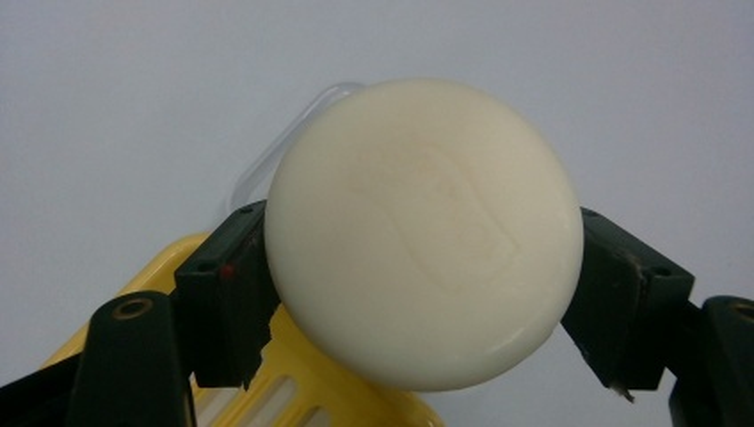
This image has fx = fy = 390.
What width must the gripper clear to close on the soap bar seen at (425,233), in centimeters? approx. 5.9 centimeters
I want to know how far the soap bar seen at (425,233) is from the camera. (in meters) approx. 0.069 meters
